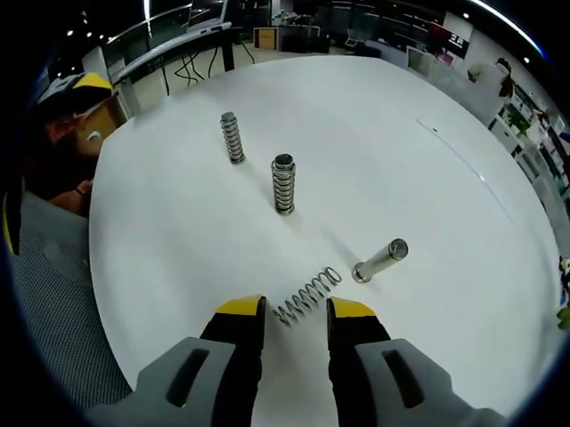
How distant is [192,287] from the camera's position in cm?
12.7

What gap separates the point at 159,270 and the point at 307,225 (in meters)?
0.14

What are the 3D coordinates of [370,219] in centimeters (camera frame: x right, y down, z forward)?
(7.1, 0.2, 16.2)

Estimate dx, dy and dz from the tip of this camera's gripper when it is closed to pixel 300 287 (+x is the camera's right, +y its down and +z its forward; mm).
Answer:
(2, -10, 6)

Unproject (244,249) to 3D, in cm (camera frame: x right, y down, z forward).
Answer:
(-3.8, 2.6, 14.6)

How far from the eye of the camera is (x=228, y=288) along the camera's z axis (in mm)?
129

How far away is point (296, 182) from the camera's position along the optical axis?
18.0 cm

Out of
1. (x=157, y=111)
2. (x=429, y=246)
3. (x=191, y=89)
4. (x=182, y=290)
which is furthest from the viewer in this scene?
(x=191, y=89)

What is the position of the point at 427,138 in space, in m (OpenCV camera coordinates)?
(0.237, -0.138, 0.246)

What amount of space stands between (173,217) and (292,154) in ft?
0.47

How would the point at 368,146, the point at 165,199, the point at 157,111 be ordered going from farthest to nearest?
the point at 157,111 > the point at 368,146 > the point at 165,199

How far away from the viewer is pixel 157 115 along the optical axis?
0.27m

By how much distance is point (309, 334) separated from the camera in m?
0.11

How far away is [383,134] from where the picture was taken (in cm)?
23.3

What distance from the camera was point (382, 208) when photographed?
0.552 ft

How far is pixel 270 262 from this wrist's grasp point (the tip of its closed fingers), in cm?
3.7

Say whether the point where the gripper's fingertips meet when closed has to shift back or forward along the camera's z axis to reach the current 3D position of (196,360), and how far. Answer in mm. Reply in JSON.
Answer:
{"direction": "back", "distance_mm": 79}

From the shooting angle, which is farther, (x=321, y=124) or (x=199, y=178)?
(x=321, y=124)

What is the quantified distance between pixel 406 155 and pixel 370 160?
0.224 feet

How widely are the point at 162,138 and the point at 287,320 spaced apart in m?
0.30

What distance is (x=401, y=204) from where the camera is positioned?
17.2 centimetres

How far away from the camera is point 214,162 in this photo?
19.4 cm

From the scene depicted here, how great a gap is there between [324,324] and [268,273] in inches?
2.23

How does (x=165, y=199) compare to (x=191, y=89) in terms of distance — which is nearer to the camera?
(x=165, y=199)

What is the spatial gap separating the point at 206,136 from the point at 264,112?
0.304ft

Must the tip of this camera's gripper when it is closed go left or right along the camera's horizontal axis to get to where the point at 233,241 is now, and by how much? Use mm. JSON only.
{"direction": "left", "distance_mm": 52}
